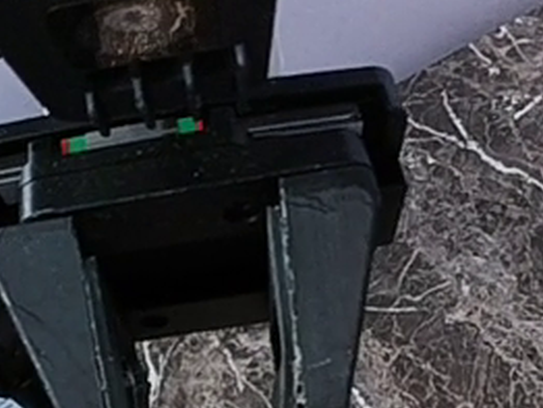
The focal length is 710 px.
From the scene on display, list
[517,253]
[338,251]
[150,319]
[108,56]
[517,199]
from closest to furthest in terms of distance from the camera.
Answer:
[108,56] < [338,251] < [150,319] < [517,253] < [517,199]

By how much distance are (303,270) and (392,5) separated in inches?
25.84

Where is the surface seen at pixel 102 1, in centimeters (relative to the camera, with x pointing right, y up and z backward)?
(-1.8, 2.3, -7.6)

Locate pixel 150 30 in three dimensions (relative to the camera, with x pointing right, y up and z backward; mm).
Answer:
(-15, 22, -85)

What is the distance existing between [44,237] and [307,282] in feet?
0.166

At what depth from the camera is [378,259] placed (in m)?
0.569

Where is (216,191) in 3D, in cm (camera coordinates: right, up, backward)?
(-1.1, 0.2, -13.8)

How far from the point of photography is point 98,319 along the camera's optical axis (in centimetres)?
12.7

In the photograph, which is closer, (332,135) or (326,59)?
(332,135)

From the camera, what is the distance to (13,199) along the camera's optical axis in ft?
0.481

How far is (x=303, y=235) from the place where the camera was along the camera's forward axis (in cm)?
13.3

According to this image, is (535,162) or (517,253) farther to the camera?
(535,162)

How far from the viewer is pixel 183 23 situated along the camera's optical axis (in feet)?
0.279

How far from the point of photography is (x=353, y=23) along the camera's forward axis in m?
0.732

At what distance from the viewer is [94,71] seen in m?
0.092

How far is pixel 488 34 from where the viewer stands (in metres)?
0.791

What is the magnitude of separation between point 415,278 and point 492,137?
0.538ft

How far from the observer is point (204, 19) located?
0.280ft

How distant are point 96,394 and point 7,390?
440 mm

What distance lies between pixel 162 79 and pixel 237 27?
0.016 metres

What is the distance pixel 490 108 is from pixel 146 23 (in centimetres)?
60.7

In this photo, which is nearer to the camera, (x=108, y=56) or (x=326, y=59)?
(x=108, y=56)

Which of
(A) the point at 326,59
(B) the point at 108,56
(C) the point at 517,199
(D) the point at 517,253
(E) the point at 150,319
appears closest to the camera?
(B) the point at 108,56
